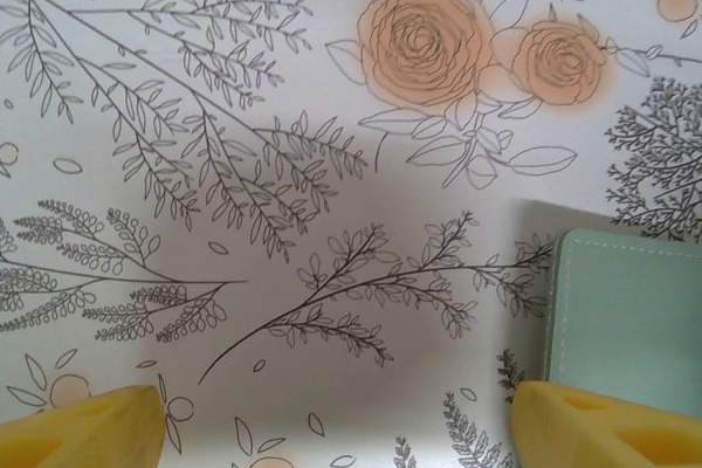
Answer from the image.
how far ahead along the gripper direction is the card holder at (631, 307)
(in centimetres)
About 3.1 centimetres along the axis.
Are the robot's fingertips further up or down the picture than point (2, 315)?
The robot's fingertips are further down in the picture.
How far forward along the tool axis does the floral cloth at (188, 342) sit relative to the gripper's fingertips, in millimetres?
About 29 millimetres.
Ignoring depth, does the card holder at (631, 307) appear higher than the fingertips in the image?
Yes.
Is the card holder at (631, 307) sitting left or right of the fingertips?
Hmm, right.
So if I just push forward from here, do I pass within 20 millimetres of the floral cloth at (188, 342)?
No
